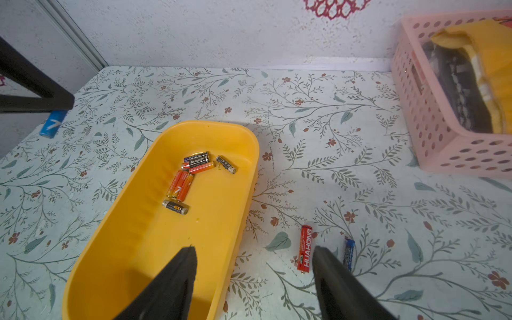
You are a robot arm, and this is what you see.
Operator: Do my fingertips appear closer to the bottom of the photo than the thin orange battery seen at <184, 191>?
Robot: Yes.
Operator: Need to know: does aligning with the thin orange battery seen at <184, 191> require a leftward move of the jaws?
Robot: Yes.
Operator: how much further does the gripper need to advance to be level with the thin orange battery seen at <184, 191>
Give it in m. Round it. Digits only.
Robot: 0.17
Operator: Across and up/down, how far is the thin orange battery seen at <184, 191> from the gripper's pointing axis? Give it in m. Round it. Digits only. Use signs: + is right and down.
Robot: (-0.11, 0.08)
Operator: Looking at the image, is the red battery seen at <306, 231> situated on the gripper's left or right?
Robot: right
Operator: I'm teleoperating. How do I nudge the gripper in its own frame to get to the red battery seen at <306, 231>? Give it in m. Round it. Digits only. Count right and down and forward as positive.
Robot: (0.06, 0.09, 0.10)
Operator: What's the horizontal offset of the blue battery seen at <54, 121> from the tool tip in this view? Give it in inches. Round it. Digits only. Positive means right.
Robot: -8
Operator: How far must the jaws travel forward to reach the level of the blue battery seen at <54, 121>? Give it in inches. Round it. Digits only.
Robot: 4
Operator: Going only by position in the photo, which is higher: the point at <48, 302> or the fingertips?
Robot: The fingertips.
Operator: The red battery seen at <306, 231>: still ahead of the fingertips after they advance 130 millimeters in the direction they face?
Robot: No.
